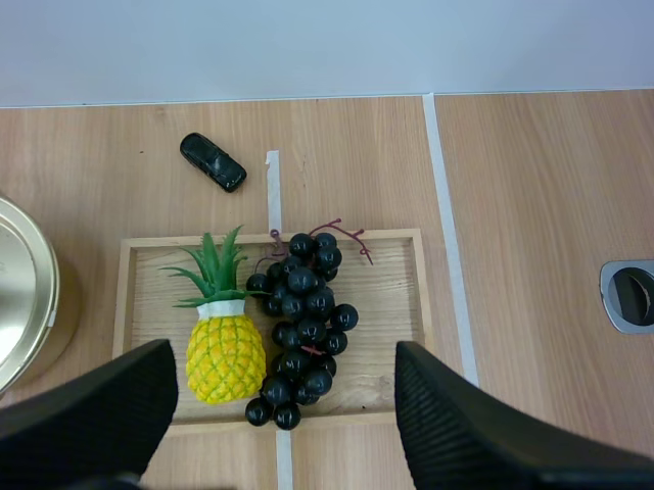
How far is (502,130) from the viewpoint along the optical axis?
1.336 feet

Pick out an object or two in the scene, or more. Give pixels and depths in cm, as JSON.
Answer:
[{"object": "wooden tray", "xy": [393, 307], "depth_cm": 35.0}, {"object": "small black toy car", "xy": [213, 162], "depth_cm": 36.4}, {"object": "toy pineapple", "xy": [226, 348], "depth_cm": 28.1}]

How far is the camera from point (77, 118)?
1.289ft

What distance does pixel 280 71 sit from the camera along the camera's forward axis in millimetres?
369

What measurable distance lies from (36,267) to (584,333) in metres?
0.46

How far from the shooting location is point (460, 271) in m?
0.37

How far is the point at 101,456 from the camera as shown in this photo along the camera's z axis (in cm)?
8.0

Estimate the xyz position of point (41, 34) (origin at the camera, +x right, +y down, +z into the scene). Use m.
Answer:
(-0.227, -0.170, 0.310)

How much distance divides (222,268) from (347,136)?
189mm

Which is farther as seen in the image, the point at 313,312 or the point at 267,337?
the point at 267,337

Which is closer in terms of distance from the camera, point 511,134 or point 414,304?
point 414,304

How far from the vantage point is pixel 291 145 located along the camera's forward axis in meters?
0.40

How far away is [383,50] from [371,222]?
154mm

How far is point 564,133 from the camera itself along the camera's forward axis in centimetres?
40.9

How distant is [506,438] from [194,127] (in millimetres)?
402

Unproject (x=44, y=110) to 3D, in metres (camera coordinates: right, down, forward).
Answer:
(-0.287, -0.139, 0.394)

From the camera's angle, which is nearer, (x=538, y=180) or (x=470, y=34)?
(x=470, y=34)

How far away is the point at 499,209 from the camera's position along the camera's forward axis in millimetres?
385
